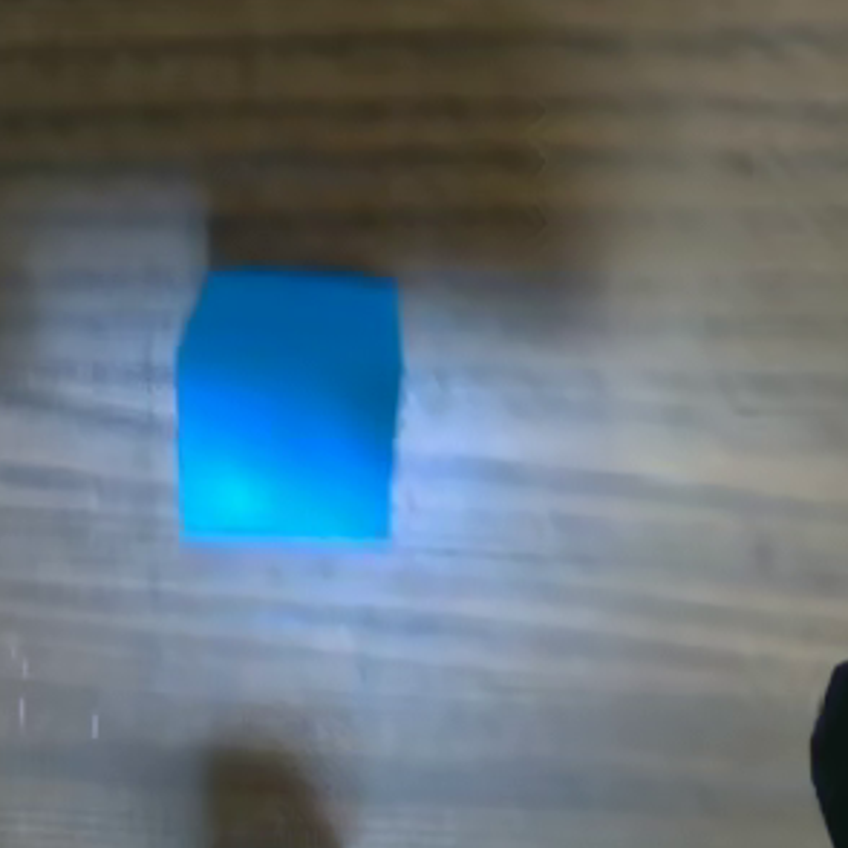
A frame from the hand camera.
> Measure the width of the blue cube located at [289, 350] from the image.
0.025 meters.
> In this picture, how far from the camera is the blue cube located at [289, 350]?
0.110 meters.
